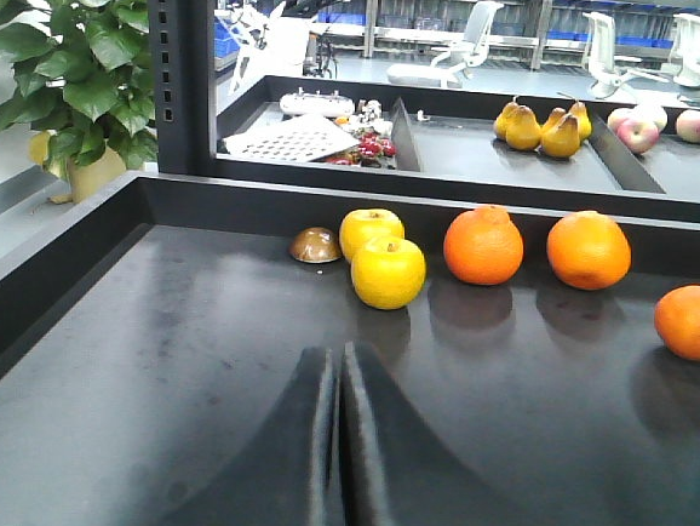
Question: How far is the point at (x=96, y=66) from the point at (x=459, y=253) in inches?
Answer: approximately 77.2 inches

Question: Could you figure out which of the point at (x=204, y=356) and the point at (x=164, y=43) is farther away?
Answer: the point at (x=164, y=43)

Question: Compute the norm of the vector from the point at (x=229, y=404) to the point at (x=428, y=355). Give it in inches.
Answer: approximately 8.1 inches

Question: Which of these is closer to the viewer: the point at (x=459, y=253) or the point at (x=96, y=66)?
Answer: the point at (x=459, y=253)

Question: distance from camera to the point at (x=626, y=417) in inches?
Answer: approximately 21.6 inches

